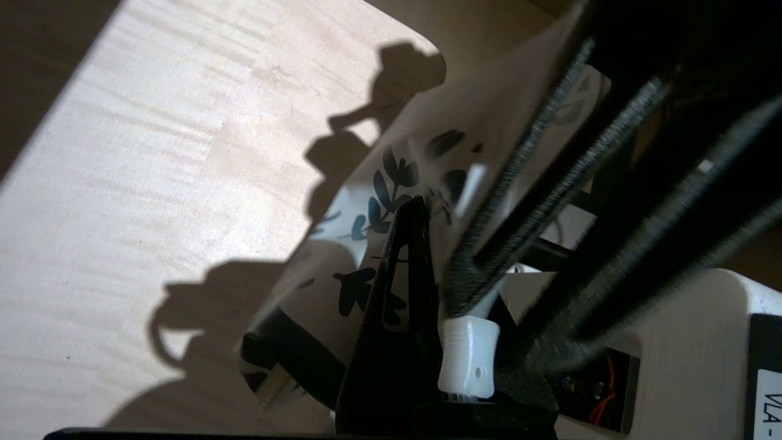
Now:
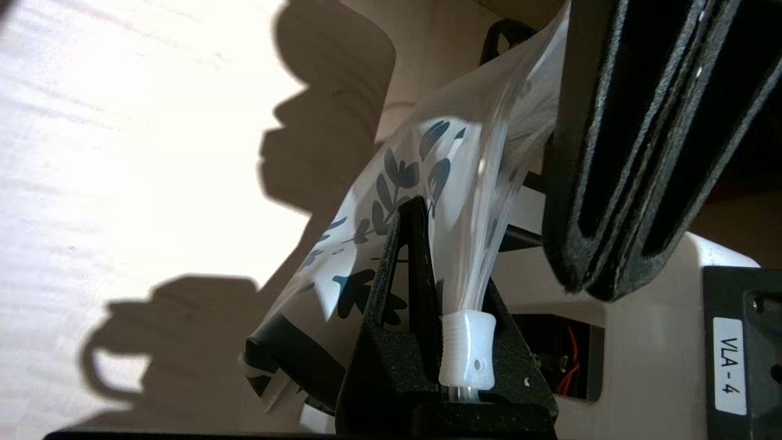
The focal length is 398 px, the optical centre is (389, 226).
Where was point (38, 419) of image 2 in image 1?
[104, 390]
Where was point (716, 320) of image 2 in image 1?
[761, 372]
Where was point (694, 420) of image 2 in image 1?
out of view
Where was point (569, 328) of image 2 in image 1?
[607, 355]
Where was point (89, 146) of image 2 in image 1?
[160, 151]
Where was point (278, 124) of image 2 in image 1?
[329, 132]
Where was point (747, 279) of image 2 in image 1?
out of view
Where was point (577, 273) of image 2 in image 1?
moved
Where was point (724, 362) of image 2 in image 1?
[767, 417]
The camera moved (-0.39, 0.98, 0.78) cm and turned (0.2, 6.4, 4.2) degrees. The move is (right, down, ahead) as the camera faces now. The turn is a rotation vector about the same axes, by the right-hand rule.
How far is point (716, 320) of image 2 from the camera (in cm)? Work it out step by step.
In image 1: (761, 372)
Lens distortion: small
Corrected for the turn = (761, 372) rotated by (-0.2, -6.4, -4.2) degrees = (694, 337)
Parallax in x = 694 - 716 = -22 px
Pixels from centre = 694 - 389 = 305 px
Depth = (focal length * move right - pixels from centre * move ahead) / parallax = (398 * (-0.39) - 305 * 0.78) / (-22) = (-155.22 - 237.9) / (-22) = -393.12 / (-22) = 17.9 cm
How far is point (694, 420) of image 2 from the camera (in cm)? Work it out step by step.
In image 1: out of view, so can't triangulate
Estimated depth ~ 17.7 cm
